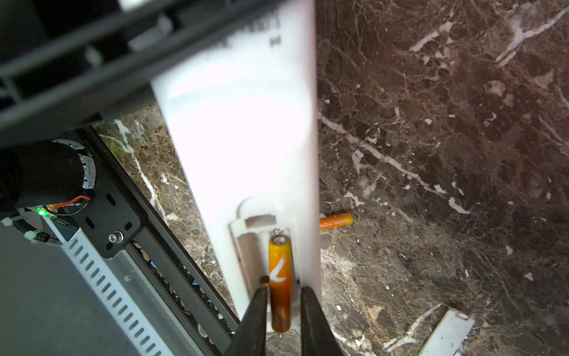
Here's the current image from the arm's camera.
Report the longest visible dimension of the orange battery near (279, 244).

That's around 4.4 cm.

